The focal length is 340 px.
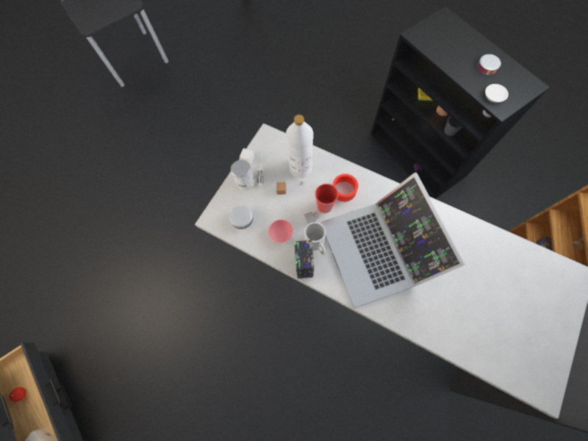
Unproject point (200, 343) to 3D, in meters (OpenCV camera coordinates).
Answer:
(-0.524, 0.688, 1.889)

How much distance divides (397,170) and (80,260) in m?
2.085

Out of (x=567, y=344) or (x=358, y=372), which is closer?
(x=567, y=344)

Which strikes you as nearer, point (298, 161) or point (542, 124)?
point (298, 161)

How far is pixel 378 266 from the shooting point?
118.0cm

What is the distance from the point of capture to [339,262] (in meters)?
1.191

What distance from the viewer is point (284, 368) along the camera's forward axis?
71.99 inches

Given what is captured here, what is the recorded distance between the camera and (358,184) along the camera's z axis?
4.119 ft

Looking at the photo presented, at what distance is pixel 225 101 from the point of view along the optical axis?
2.476 metres

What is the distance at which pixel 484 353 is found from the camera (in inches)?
42.61

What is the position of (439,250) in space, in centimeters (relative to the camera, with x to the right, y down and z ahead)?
(45.7, 9.4, 106.3)

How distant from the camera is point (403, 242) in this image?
3.841 feet

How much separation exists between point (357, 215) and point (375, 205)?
0.260ft

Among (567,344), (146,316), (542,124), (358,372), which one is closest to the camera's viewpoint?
(567,344)

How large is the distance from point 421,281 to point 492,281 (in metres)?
0.261

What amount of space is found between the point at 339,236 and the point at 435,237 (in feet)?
1.061

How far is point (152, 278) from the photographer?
2.030 meters
